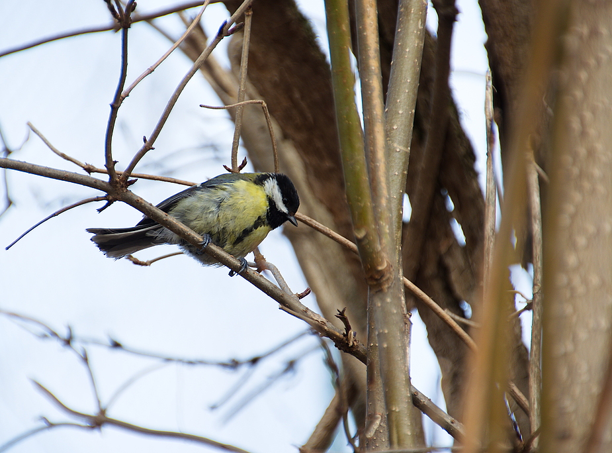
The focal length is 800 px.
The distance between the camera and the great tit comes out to 49 centimeters.
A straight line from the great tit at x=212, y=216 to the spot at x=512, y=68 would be 20 centimeters long.
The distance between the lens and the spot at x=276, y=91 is 55 centimeters.
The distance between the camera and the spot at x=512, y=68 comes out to 43 centimeters.
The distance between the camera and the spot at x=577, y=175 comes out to 23 centimeters.
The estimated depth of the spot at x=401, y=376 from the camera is 27 centimeters.
